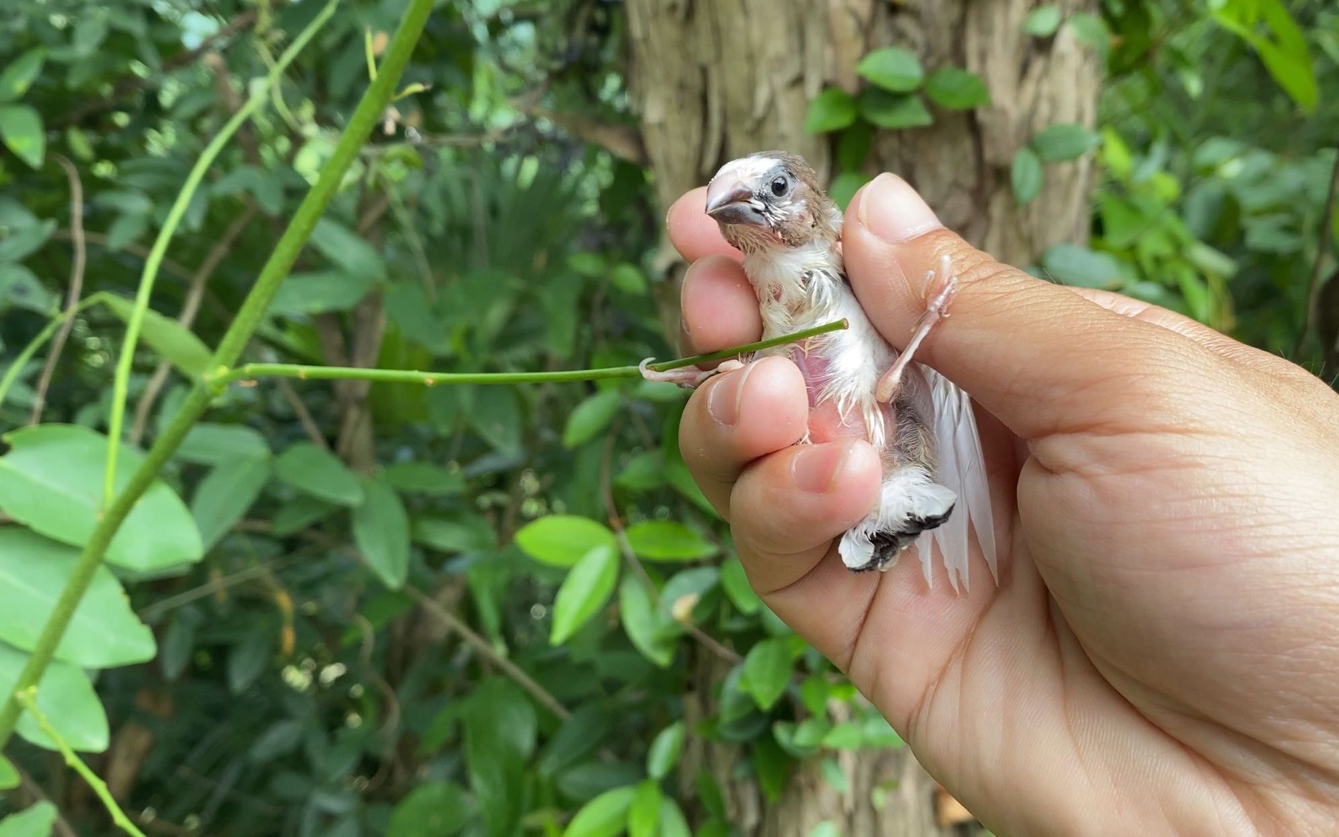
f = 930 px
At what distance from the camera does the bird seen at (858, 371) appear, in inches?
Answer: 6.7 inches
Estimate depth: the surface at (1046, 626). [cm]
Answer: 18.6 centimetres
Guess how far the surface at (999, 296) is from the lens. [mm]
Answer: 157 millimetres
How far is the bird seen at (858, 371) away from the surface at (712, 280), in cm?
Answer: 3.4 centimetres
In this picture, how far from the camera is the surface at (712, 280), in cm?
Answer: 18.0 centimetres
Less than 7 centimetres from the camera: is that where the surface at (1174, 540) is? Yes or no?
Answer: No
